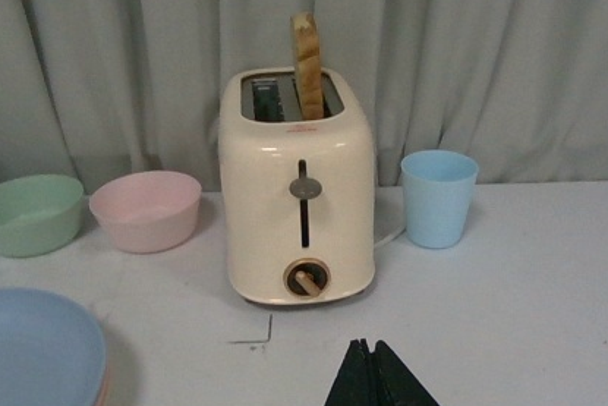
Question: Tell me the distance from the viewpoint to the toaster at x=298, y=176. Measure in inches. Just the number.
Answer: 18

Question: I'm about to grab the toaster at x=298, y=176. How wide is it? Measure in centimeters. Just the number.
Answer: 13

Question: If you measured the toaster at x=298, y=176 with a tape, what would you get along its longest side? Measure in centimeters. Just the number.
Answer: 20

